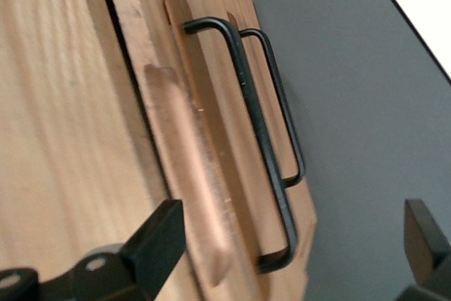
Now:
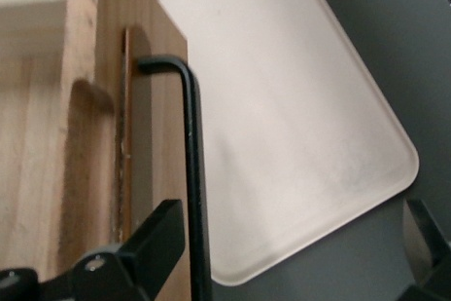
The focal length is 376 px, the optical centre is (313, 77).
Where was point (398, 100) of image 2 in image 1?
out of view
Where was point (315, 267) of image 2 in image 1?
out of view
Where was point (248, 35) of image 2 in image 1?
out of view
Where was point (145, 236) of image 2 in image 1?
on the gripper
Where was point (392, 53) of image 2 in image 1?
out of view
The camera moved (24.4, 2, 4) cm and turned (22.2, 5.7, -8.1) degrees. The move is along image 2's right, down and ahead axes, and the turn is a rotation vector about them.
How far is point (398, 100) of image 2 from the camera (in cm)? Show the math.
Match in image 1: out of view, so can't triangulate
Depth by eye ≈ 46.9 cm
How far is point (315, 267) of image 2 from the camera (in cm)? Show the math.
Match in image 1: out of view, so can't triangulate
Depth by eye ≈ 41.4 cm
